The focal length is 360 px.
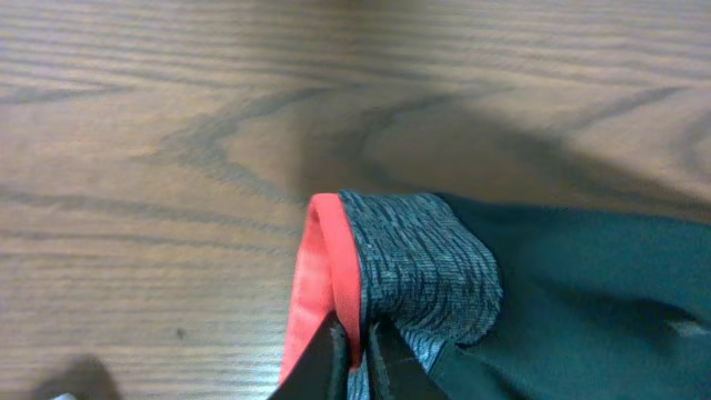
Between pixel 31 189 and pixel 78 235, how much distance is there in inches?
1.49

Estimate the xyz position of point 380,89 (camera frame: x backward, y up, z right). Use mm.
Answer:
(-216, 66, 14)

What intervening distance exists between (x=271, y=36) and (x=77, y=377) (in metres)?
0.222

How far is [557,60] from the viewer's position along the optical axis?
0.221 m

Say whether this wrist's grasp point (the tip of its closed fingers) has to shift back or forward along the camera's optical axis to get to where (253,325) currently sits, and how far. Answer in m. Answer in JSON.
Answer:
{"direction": "forward", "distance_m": 0.107}

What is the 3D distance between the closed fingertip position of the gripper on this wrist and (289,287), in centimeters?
11.7

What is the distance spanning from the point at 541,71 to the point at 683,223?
4.87 inches

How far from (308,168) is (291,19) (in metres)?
0.092

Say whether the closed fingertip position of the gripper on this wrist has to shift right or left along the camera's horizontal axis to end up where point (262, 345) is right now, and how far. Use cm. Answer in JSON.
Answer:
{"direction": "left", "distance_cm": 5.2}

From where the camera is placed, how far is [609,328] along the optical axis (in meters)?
0.207

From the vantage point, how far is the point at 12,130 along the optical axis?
0.676 ft

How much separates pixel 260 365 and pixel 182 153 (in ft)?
0.421

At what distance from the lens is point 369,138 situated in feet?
0.698

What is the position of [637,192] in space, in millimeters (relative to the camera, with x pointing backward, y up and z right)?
(-216, 4, 170)

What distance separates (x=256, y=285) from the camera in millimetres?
204

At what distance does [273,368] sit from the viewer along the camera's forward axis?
0.659 ft

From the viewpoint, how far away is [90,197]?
205 millimetres

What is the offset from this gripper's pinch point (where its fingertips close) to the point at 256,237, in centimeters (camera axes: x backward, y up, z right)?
(-11.1, 1.2, -5.7)

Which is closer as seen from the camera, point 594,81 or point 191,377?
point 191,377

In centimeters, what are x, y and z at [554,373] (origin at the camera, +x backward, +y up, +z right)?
(-20.6, -10.1, 11.4)

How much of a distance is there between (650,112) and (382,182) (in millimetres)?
173

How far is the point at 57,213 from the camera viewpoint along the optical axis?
0.203 m

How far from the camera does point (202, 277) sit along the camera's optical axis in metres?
0.204
